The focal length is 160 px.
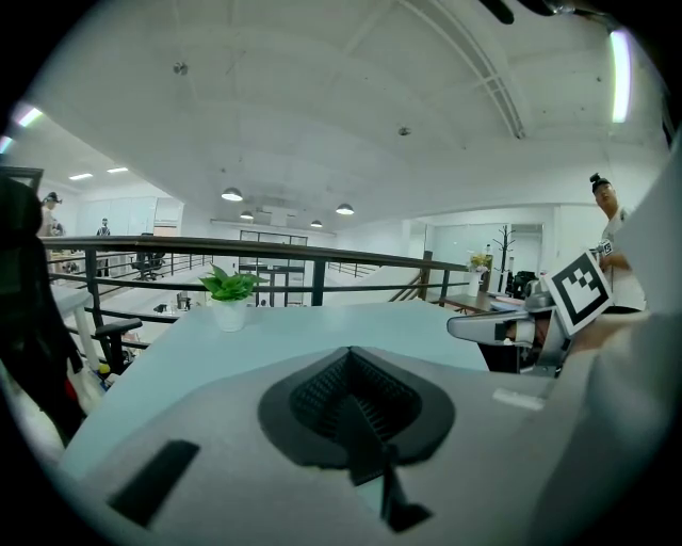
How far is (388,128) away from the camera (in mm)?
2562

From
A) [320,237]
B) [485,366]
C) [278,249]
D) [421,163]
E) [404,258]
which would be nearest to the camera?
[485,366]

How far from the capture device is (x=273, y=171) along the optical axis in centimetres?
417.5

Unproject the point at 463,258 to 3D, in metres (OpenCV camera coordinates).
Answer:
(3.581, -0.353, 4.336)

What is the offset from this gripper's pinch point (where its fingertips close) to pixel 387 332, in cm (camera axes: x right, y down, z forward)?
(13.2, 16.0, 41.4)

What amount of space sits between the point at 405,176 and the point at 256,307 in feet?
14.97

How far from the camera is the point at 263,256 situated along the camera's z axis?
0.75m

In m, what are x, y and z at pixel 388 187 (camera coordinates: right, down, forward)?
(1.219, -2.422, 4.326)

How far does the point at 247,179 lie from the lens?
14.468 feet

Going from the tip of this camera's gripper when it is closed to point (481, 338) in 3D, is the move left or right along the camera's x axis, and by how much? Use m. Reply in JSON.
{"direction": "right", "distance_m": 0.141}

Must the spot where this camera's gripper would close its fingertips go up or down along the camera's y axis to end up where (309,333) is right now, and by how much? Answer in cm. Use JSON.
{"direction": "down", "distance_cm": 14.0}

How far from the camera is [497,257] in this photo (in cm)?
291.4

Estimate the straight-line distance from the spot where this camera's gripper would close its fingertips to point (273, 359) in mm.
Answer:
310

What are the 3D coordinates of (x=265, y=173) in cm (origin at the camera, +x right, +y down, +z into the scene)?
(-249.8, -300.2, 425.4)

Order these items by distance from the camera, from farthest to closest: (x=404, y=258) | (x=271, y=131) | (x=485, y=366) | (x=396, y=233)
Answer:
(x=396, y=233)
(x=271, y=131)
(x=404, y=258)
(x=485, y=366)

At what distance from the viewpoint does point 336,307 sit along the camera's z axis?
29.22 inches

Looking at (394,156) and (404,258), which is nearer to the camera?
(404,258)

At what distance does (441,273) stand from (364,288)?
4278 mm

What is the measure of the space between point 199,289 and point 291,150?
418.6 cm

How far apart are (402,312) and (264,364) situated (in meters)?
0.62

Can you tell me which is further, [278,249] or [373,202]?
[373,202]

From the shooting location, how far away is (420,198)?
11.511 ft

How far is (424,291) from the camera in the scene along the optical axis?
3406mm

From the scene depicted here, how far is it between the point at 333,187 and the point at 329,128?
2538mm

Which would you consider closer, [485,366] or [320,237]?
[485,366]

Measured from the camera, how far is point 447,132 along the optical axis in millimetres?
2278

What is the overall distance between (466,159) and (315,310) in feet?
12.93
